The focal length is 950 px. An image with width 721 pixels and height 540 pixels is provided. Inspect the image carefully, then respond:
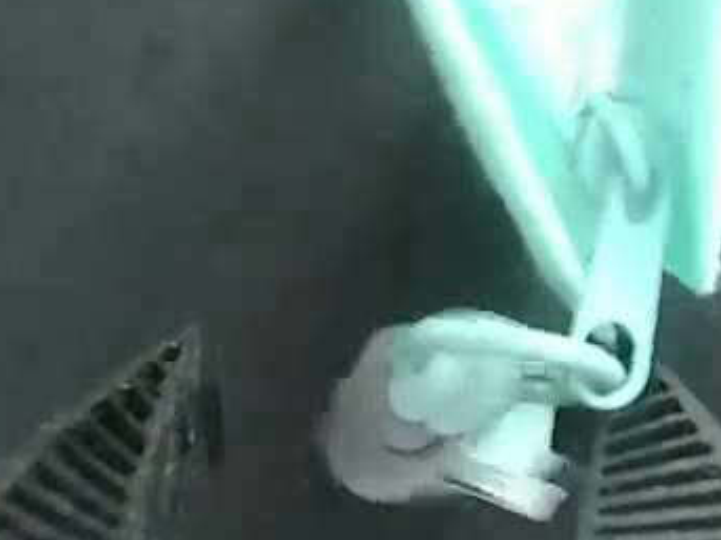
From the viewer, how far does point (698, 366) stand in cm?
29.5

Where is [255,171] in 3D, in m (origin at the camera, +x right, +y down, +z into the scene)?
(-0.029, -0.027, 0.262)

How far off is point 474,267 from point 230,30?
98 millimetres

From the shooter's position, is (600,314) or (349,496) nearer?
(600,314)

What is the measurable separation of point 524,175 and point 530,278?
0.15m

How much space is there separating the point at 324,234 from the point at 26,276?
0.264 ft

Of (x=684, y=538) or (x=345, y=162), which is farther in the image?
(x=345, y=162)

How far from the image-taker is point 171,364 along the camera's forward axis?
12.6cm

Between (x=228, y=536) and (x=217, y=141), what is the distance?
0.10 m

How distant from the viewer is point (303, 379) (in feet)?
0.82

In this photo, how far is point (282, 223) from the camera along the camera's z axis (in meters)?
0.26

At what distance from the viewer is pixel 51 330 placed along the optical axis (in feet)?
0.77

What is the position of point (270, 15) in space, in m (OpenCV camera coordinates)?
(-0.026, -0.074, 0.275)

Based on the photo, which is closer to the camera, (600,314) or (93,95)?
(600,314)

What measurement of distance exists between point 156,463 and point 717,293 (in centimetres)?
23.6

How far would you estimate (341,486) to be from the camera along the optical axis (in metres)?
0.25

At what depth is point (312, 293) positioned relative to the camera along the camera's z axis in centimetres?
25.9

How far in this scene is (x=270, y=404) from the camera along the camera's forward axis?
0.810 feet

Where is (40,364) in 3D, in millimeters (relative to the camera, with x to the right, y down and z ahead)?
(-78, 23, 230)

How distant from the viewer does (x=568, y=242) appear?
14.0cm

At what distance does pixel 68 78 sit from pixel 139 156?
0.03m
